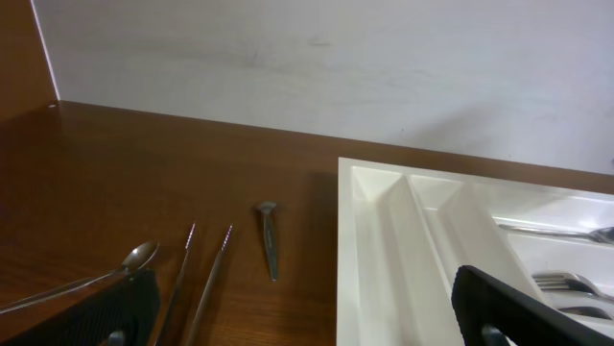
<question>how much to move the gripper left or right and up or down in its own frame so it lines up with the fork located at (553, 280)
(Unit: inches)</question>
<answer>10.5 inches right, then 7.1 inches down</answer>
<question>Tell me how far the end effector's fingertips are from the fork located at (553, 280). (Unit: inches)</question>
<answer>14.6 inches</answer>
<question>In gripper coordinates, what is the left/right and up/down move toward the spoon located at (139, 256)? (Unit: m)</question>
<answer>0.166 metres left, then 0.135 metres down</answer>
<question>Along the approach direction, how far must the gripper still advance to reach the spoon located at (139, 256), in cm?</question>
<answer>16.7 centimetres</answer>
